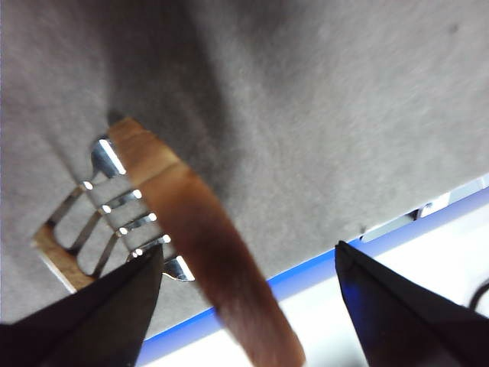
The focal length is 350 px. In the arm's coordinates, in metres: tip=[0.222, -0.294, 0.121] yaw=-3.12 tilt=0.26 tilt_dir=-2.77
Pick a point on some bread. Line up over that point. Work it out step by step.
Bread: pixel (206, 230)
Going straight down, the gripper lands at: (250, 254)
Gap right in the image ≈ -0.019 m
Gap up in the image ≈ 0.020 m
Image right, in the arm's axes = (cos(yaw), sin(yaw)) = (cos(-3.12), sin(-3.12)) = (-1.000, -0.022)
Image up, in the arm's axes = (-sin(yaw), cos(yaw)) = (0.022, -1.000)
Move = gap right × image right + gap up × image up = -0.019 × (-1.000, -0.022) + 0.020 × (0.022, -1.000) = (0.019, -0.020) m
Goal = tip + move = (0.222, -0.294) + (0.019, -0.020) = (0.241, -0.314) m
Distance to move = √(0.019² + (-0.020)²) = 0.028 m
Lined up before moving (within 0.02 m)? 0.028 ≥ 0.02, so no
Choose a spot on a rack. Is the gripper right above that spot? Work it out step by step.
Rack: pixel (92, 230)
Going straight down, the gripper lands at: (250, 254)
Gap right in the image ≈ -0.078 m
Gap up in the image ≈ -0.026 m (measured in the arm's xy plane; from this camera angle, the point appears above the landing spot)
Image right, in the arm's axes = (cos(yaw), sin(yaw)) = (cos(-3.12), sin(-3.12)) = (-1.000, -0.022)
Image up, in the arm's axes = (-sin(yaw), cos(yaw)) = (0.022, -1.000)
Move = gap right × image right + gap up × image up = -0.078 × (-1.000, -0.022) + (-0.026) × (0.022, -1.000) = (0.077, 0.028) m
Goal = tip + move = (0.222, -0.294) + (0.077, 0.028) = (0.299, -0.266) m
Distance to move = √(0.077² + 0.028²) = 0.082 m
Lined up (within 0.02 m)? 0.082 ≥ 0.02, so no
